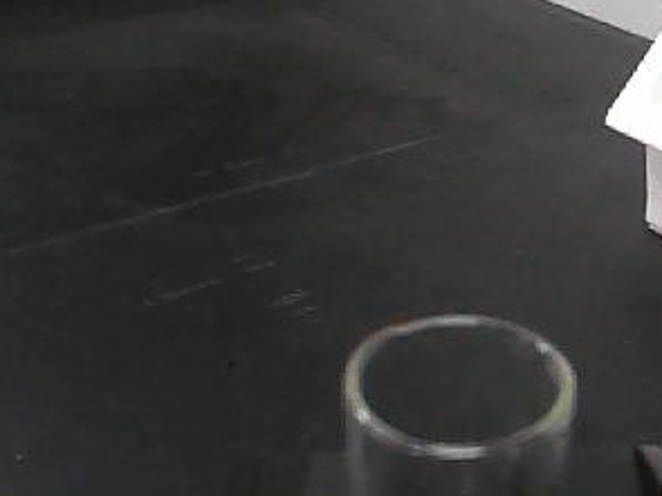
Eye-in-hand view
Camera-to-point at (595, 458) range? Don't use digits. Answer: Ten centimetres.
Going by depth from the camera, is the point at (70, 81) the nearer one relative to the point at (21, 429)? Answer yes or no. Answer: No.
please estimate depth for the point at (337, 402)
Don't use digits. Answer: Forty-two centimetres.
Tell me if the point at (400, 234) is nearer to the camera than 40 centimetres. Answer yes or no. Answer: No.
